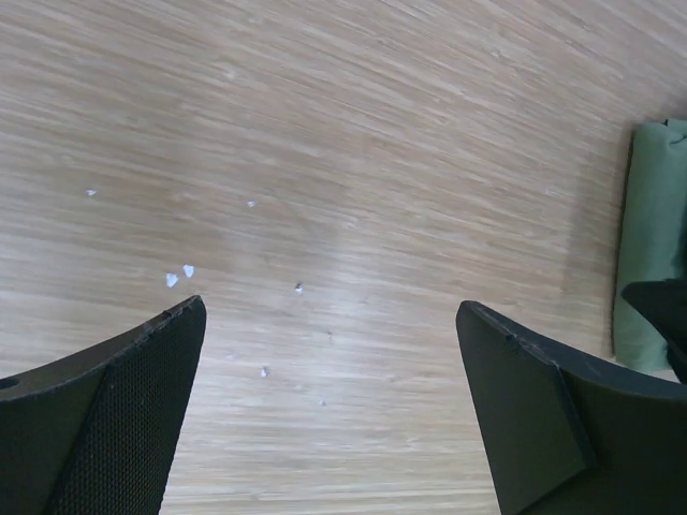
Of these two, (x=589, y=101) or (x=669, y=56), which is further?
(x=669, y=56)

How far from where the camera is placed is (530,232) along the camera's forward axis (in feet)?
1.058

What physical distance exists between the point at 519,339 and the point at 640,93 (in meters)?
0.355

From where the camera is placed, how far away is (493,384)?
0.391ft

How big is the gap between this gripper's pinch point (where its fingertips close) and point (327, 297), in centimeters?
11.8

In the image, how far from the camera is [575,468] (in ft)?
0.260

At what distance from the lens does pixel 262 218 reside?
247mm

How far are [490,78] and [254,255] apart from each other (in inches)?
8.03

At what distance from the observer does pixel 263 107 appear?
240mm

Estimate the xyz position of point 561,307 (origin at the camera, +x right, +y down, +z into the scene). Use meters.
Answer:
(0.178, 0.039, 0.343)

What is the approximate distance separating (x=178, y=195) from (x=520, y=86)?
248mm

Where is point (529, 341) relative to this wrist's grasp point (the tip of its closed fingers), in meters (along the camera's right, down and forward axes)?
(0.050, 0.002, -0.044)

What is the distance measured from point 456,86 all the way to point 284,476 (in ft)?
0.927

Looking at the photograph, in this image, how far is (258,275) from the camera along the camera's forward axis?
249mm

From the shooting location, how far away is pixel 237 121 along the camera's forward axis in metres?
0.235

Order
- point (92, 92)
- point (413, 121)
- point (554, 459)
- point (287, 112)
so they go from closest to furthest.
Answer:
1. point (554, 459)
2. point (92, 92)
3. point (287, 112)
4. point (413, 121)

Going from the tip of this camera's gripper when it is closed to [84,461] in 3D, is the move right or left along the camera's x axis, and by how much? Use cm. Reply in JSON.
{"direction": "left", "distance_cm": 4.6}

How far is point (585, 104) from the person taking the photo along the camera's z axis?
12.94 inches

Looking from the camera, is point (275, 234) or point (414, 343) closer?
point (275, 234)

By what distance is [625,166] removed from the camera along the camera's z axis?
35.3 centimetres

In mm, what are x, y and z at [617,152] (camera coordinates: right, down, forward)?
(228, -89, 348)

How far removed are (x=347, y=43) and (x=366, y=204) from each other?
9.8 centimetres

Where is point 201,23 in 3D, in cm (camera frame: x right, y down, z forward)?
(-7.7, -12.7, 22.3)

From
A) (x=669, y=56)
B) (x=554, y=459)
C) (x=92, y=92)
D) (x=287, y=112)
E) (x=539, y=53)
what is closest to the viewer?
(x=554, y=459)

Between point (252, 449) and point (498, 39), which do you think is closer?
point (252, 449)

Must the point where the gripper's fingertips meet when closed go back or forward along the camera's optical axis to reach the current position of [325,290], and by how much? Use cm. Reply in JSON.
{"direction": "forward", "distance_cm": 11.7}

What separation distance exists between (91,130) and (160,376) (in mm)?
158
